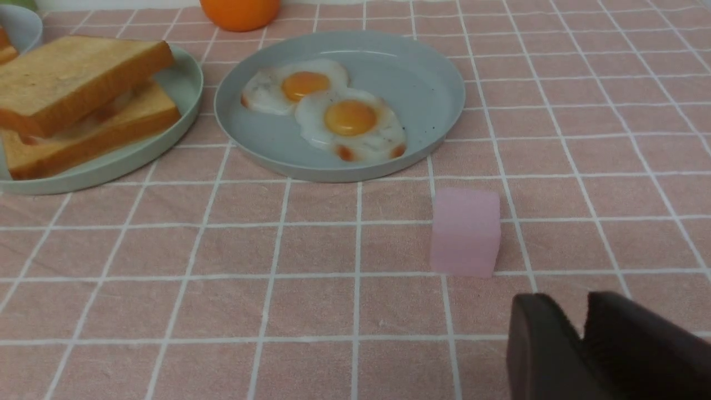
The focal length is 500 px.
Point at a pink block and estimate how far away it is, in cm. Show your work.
Location: (465, 230)
Edges: (462, 275), (469, 188)
Size in the image = sqrt((469 - 462)^2 + (275 - 188)^2) = 87 px
Physical size: about 4.8 cm
Distance from the camera = focal length * physical size / size in the image = 500 * 4.8 / 87 = 27.6 cm
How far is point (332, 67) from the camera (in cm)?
41.4
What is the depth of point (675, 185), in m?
0.327
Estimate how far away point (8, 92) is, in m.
0.337
